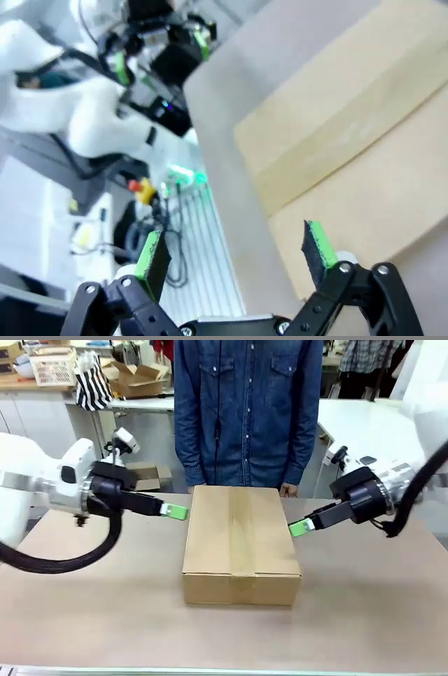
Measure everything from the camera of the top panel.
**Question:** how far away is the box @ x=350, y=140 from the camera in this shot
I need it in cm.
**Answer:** 22.5

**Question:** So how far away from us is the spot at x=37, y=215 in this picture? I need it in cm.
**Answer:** 81.2

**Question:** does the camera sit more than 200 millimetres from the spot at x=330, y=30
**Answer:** Yes

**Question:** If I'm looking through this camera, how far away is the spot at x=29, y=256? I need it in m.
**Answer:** 0.703

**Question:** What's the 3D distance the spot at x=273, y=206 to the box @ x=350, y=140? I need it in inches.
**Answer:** 4.0

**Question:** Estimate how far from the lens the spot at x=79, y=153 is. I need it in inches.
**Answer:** 21.3

